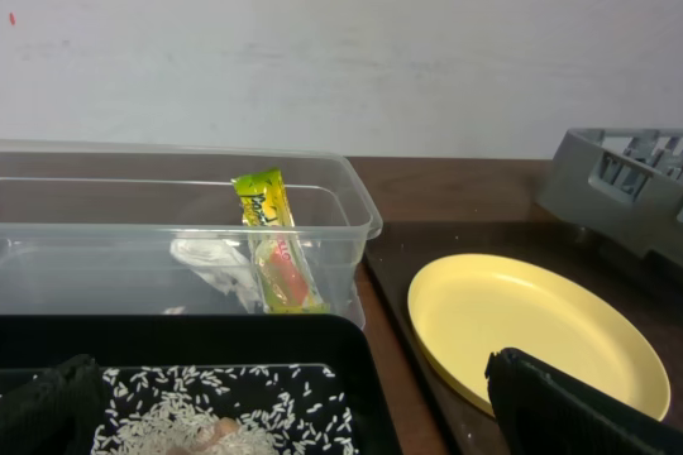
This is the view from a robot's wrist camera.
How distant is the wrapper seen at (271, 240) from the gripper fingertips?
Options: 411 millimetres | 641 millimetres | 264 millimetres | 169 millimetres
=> 169 millimetres
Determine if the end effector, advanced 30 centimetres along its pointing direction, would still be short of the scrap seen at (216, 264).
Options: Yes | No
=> No
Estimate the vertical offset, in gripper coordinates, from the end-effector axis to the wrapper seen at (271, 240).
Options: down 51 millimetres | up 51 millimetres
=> down 51 millimetres
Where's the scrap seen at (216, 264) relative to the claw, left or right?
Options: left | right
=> left
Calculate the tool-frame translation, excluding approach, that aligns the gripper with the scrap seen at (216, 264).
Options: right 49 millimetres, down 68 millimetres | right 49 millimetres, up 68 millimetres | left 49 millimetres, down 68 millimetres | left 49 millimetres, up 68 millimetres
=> left 49 millimetres, down 68 millimetres
